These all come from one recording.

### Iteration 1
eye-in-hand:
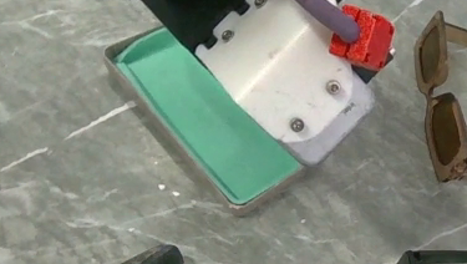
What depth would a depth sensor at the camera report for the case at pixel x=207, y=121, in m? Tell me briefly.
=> I'd estimate 0.411 meters.
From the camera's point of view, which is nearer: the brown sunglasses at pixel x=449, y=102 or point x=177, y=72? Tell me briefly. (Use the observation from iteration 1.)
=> The brown sunglasses at pixel x=449, y=102 sits closer.
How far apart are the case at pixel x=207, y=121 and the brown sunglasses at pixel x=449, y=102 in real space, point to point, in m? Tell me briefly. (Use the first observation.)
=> Around 0.177 meters.

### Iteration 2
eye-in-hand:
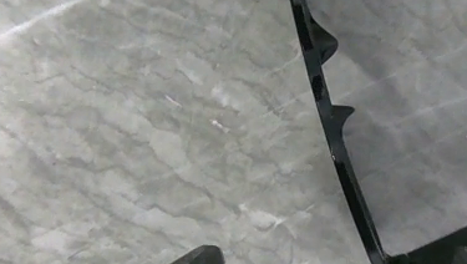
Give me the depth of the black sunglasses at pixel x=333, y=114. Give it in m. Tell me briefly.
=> Approximately 0.195 meters.
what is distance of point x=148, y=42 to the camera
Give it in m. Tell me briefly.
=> Maybe 0.194 meters.
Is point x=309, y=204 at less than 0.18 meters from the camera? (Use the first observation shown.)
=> Nope

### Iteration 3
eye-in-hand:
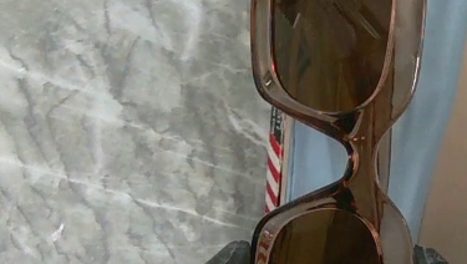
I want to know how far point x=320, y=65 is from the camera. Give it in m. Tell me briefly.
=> Depth: 0.139 meters.
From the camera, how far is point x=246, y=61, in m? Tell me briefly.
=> Roughly 0.189 meters from the viewpoint.
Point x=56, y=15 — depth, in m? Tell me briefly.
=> About 0.177 meters.
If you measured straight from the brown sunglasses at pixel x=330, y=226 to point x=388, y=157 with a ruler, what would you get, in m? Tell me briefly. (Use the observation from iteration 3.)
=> ~0.023 meters
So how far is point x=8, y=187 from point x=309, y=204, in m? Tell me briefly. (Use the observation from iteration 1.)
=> Straight line: 0.193 meters.
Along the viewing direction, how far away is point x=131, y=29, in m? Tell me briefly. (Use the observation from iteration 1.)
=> About 0.463 meters.
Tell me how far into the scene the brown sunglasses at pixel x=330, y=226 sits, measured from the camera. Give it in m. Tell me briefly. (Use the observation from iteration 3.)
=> 0.137 meters, roughly.
